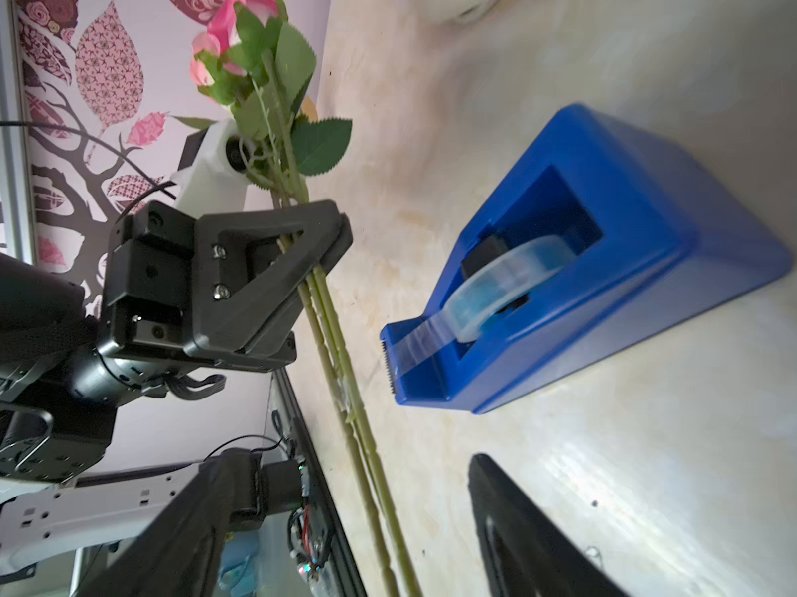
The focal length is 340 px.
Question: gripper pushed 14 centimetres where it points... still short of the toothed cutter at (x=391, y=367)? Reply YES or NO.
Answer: NO

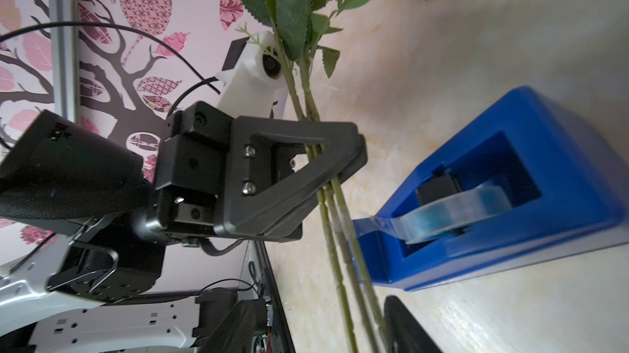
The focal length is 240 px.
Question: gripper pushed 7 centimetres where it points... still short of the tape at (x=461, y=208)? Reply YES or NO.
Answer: NO

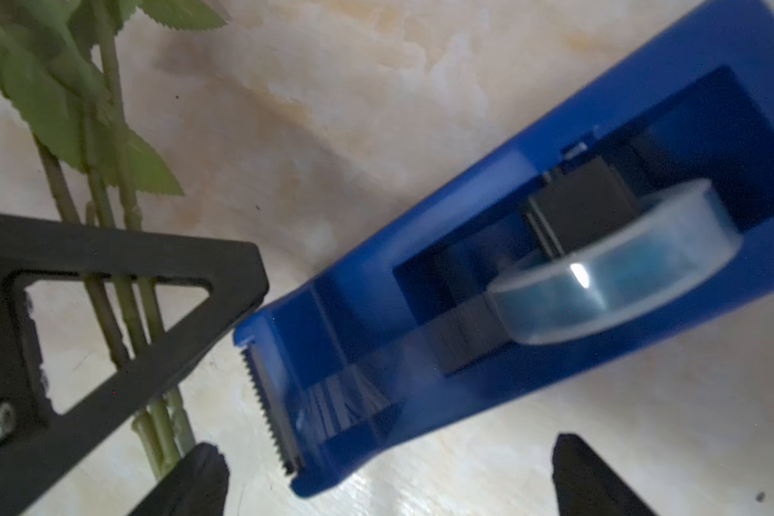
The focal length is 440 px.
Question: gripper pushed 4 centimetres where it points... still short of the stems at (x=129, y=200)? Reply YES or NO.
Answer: YES

